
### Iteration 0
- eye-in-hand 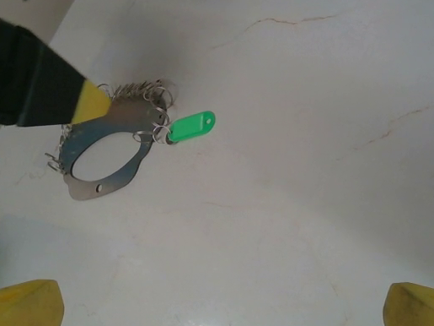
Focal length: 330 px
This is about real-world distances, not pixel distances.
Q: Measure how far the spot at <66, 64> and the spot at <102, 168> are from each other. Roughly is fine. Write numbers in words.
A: Six inches
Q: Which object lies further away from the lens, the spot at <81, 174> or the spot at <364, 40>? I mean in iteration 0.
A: The spot at <81, 174>
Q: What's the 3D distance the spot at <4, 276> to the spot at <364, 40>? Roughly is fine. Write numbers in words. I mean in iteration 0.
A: Eighteen inches

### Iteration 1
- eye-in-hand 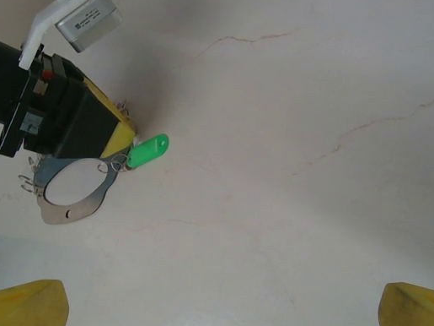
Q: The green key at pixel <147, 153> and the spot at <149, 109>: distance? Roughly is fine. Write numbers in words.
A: Two inches
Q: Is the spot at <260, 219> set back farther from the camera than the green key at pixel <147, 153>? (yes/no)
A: No

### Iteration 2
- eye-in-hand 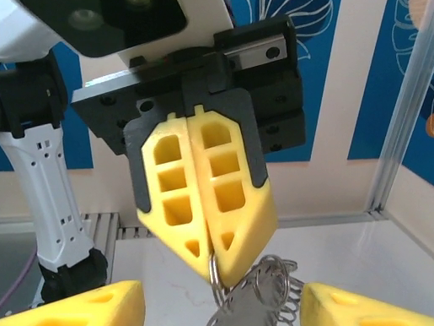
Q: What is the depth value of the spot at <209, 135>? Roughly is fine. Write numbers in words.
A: Five inches
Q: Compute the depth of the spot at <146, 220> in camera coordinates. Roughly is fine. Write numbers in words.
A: Five inches
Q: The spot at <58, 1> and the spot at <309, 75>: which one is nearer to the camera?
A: The spot at <58, 1>
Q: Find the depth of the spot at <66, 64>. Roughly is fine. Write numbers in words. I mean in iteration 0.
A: Nine inches

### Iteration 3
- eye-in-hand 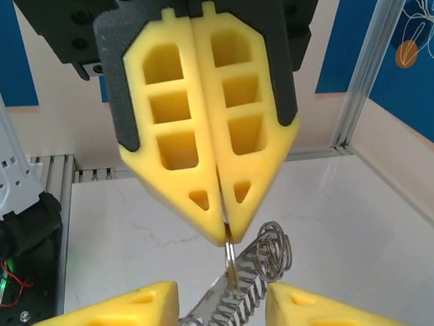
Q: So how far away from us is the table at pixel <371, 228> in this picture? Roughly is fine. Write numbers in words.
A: Twenty-six inches
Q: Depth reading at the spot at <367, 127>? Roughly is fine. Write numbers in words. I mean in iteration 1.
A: Eight inches
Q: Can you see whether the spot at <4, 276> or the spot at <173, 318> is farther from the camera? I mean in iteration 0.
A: The spot at <4, 276>

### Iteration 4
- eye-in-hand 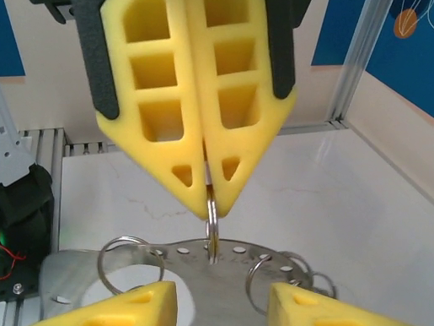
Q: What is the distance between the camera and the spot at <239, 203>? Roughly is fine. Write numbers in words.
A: Twenty-four inches

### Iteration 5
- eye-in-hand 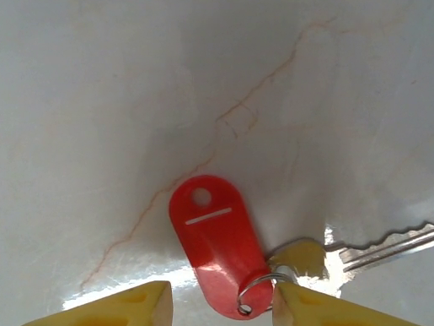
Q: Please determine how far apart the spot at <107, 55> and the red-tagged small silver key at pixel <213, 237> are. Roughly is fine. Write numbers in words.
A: Two inches
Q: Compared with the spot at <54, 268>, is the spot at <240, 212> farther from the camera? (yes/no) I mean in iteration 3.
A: No
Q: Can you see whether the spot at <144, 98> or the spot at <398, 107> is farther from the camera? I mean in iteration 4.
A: The spot at <398, 107>
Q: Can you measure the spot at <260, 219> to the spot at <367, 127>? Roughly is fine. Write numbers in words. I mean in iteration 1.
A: Three inches
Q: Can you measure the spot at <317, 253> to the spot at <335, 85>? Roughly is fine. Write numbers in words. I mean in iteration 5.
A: Two inches
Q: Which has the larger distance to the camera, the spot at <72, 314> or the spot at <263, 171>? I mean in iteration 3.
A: The spot at <263, 171>
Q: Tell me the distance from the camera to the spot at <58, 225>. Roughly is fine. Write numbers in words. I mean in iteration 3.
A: Eighteen inches
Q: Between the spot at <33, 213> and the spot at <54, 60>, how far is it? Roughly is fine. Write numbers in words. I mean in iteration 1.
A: Eight inches
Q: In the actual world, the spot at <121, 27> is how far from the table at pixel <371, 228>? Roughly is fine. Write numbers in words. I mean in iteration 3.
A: Twenty-six inches
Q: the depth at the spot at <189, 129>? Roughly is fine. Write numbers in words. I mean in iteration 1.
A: Eleven inches
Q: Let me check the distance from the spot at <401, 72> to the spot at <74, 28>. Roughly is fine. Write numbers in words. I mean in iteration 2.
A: Thirty-four inches
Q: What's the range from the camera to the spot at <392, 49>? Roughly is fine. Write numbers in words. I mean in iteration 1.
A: Eight inches
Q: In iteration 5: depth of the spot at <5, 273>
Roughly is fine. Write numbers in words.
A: Four inches
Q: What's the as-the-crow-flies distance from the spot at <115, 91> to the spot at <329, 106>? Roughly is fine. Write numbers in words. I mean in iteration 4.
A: Thirty-seven inches
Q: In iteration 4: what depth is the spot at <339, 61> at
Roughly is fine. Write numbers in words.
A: Thirty-four inches
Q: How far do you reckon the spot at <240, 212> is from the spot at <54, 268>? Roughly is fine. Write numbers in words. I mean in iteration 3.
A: Twenty inches
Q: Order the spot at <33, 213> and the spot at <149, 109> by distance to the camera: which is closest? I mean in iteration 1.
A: The spot at <149, 109>
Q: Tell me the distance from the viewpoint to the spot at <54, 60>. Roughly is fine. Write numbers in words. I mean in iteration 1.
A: Ten inches
